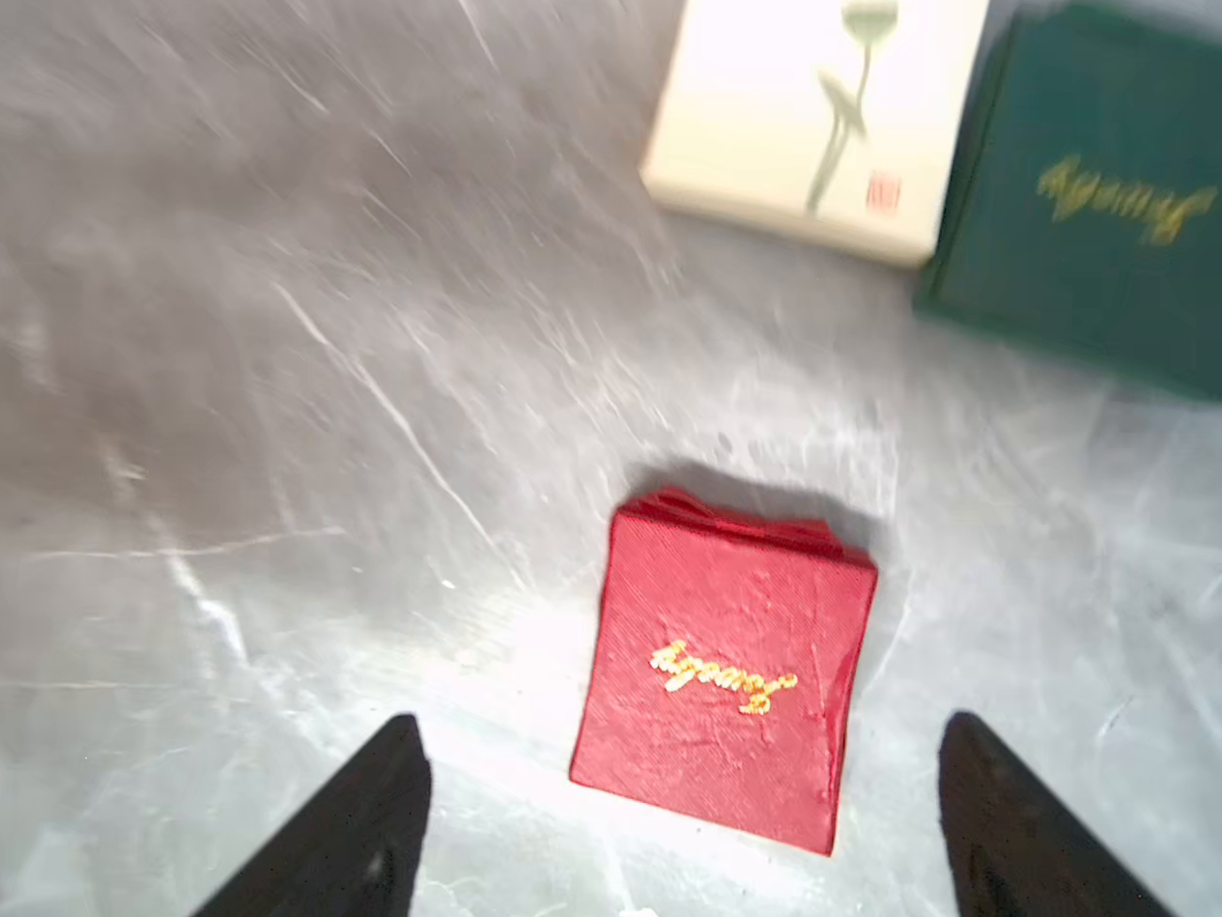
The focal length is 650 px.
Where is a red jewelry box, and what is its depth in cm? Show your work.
Location: (736, 596)
Opposite edges: (597, 646), (851, 689)
Apparent size = √((851 - 597)² + (689 - 646)²) = 258 px
True size ≈ 8.0 cm
Depth = focal length · true size / apparent size = 650 · 8.0 / 258 = 20.2 cm
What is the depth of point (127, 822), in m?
0.252
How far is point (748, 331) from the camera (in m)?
0.228
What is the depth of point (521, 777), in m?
0.233
